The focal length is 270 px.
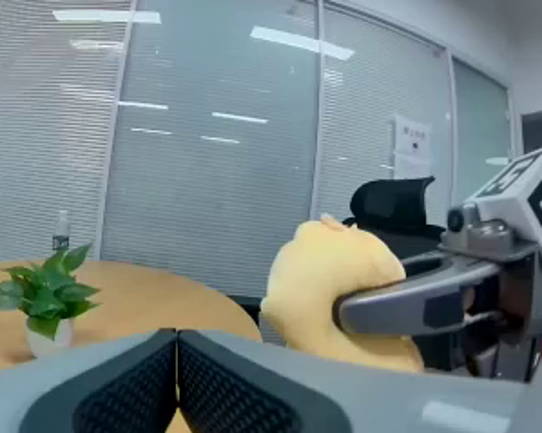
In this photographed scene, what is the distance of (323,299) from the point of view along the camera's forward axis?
0.190 m

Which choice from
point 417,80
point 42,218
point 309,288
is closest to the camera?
point 309,288

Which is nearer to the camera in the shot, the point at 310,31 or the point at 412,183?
the point at 412,183

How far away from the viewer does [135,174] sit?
1.264 metres

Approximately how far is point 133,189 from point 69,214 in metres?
0.380

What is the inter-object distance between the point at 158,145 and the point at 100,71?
21.75 inches

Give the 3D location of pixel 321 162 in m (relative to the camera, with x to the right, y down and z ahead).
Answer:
(0.291, -0.302, 1.584)

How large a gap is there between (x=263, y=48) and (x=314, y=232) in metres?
1.567

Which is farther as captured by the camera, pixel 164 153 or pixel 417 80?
pixel 417 80

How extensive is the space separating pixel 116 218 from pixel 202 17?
1261 millimetres

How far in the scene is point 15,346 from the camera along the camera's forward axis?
14.35 inches

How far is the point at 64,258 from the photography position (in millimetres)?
426

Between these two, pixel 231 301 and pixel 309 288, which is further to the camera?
pixel 231 301

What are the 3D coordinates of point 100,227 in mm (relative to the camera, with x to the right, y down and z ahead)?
(-858, 67, 1213)

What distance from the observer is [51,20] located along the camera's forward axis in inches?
40.40

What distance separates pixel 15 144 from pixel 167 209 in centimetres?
96.5

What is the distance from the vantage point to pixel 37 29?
39.34 inches

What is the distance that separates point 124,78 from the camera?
3.968 ft

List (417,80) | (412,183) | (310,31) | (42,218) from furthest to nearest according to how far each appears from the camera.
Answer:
(417,80) → (310,31) → (42,218) → (412,183)

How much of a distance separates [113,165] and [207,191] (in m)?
0.518

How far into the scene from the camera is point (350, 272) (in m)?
0.197

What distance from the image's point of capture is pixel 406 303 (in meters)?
0.169

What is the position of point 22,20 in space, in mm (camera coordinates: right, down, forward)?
(-1404, -1226, 955)
